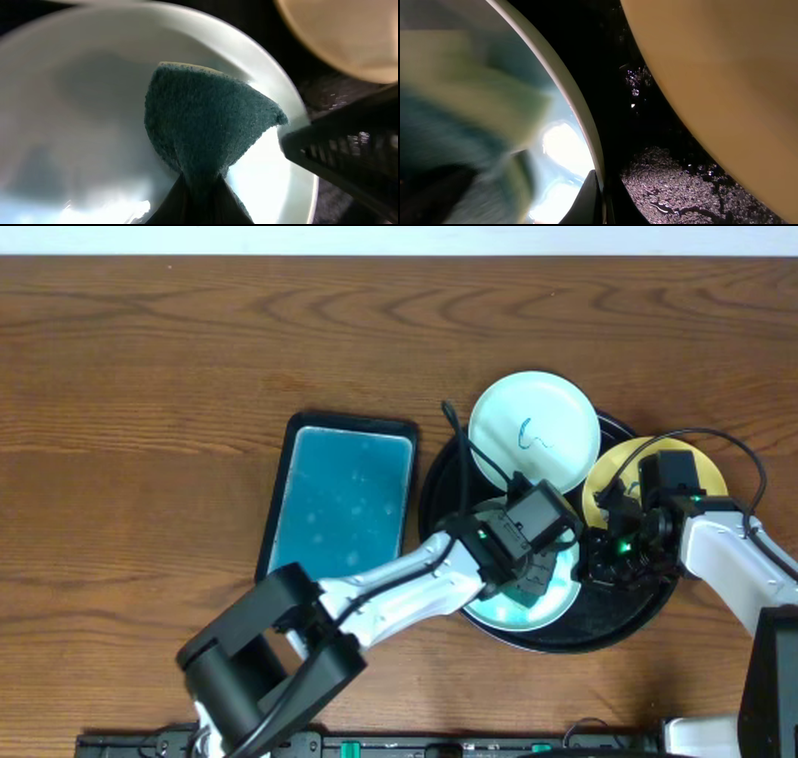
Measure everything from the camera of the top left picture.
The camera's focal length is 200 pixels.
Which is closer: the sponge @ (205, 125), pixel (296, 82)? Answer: The sponge @ (205, 125)
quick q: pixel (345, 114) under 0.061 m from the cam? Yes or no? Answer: No
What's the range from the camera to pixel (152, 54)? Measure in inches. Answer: About 4.2 in
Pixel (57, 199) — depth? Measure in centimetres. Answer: About 10.1 cm
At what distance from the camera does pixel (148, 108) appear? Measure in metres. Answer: About 0.100 m
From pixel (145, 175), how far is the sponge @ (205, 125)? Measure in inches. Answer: About 1.8 in
